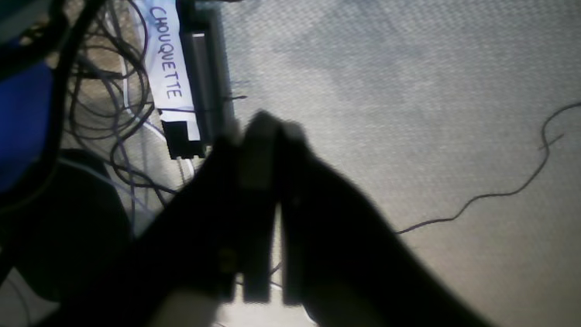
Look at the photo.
**Question:** What distance separates the carpeted floor at pixel x=469, y=93 from the camera in mm?
**Answer:** 712

**Question:** Need the closer of pixel x=562, y=309 and pixel x=208, y=72 to the camera.
**Answer:** pixel x=208, y=72

**Question:** What is the direct line distance between pixel x=208, y=72 and the carpeted floor at pixel x=469, y=93 in mm?
**Answer:** 420

